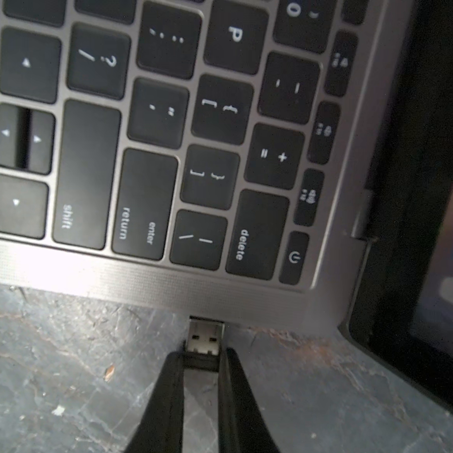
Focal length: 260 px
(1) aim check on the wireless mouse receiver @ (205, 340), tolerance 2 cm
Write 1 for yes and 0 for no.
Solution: 1
